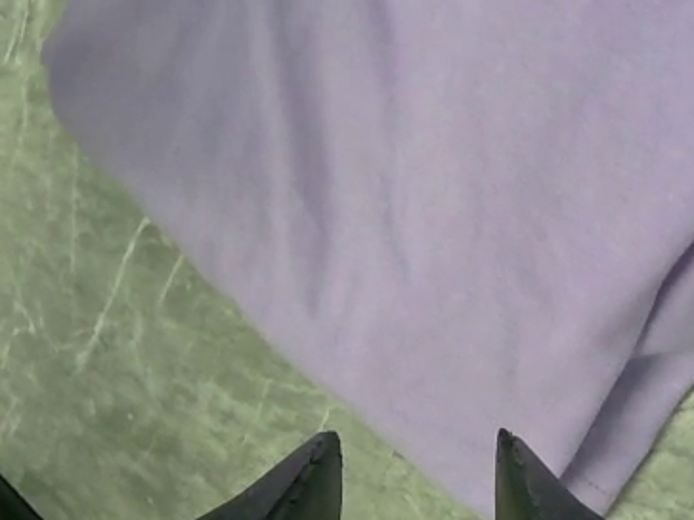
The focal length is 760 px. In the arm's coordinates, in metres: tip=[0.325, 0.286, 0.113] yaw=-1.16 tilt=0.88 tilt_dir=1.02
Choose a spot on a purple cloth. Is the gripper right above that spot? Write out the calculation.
Purple cloth: pixel (488, 151)
Spot straight below the gripper: (571, 387)
Error right in the image: about -0.025 m
Error up in the image: about 0.062 m
Image right, in the arm's axes = (cos(yaw), sin(yaw)) = (cos(-1.16), sin(-1.16)) = (0.399, -0.917)
Image up, in the arm's axes = (-sin(yaw), cos(yaw)) = (0.917, 0.399)
Move = error right * image right + error up * image up = -0.025 * (0.399, -0.917) + 0.062 * (0.917, 0.399) = (0.047, 0.048) m
New position = tip + move = (0.325, 0.286) + (0.047, 0.048) = (0.372, 0.334) m
Distance to move = sqrt(0.047^2 + 0.048^2) = 0.067 m
Lined up (within 0.02 m)? 0.067 >= 0.02, so no
